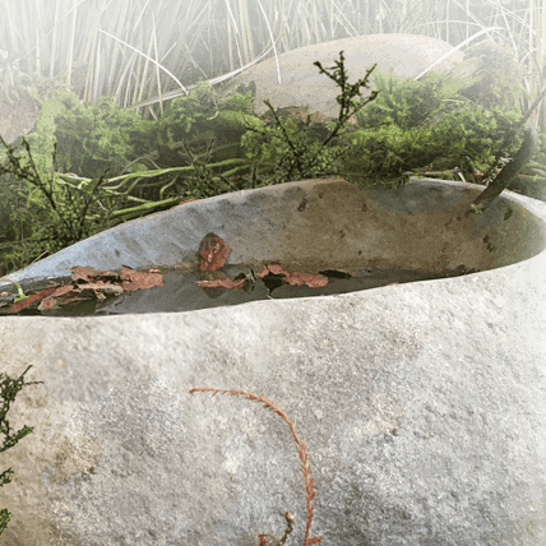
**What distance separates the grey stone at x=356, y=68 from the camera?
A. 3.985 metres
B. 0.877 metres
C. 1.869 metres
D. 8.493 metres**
B

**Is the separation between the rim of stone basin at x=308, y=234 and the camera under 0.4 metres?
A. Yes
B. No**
B

